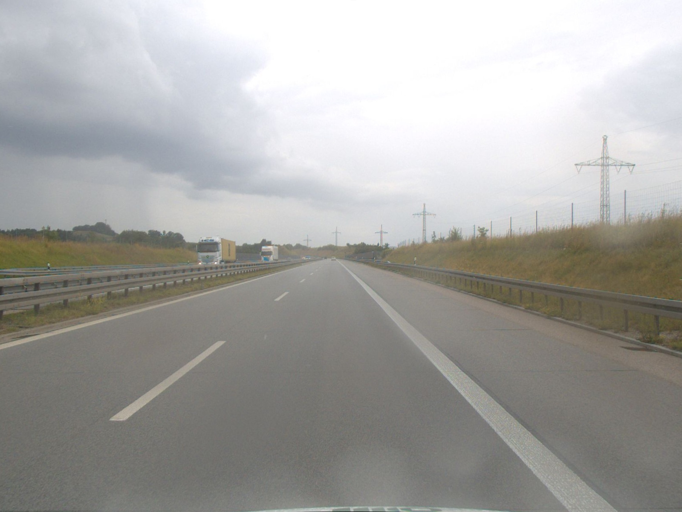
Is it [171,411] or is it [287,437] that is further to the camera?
[171,411]

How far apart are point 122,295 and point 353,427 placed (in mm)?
20831

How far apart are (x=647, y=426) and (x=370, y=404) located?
2.68 metres

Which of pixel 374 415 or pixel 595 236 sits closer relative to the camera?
pixel 374 415

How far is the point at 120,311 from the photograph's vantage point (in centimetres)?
2083

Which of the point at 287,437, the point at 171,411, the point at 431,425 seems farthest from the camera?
the point at 171,411

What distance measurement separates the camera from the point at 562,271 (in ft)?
79.0

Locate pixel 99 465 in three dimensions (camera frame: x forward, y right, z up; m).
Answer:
(5.09, -1.77, -1.47)

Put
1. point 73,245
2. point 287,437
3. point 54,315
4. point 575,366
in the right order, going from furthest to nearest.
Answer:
point 73,245 → point 54,315 → point 575,366 → point 287,437

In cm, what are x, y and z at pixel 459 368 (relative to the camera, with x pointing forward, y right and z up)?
(951, 164, -149)

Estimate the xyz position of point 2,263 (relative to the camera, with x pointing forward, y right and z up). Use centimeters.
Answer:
(5253, -2567, -56)

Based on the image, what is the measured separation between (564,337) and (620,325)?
2.20 metres

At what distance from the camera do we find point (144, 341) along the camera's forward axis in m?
12.6

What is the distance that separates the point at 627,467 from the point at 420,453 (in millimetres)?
1541

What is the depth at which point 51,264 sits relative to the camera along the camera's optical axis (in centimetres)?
6088

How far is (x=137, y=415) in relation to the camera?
6.80 meters

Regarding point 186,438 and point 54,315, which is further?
point 54,315

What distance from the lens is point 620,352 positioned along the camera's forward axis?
11.3 metres

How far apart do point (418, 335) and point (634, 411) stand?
680cm

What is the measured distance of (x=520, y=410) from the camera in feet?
22.8

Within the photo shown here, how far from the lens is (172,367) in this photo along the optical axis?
32.3 ft

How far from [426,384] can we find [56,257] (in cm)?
6242

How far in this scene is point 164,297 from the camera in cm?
2715
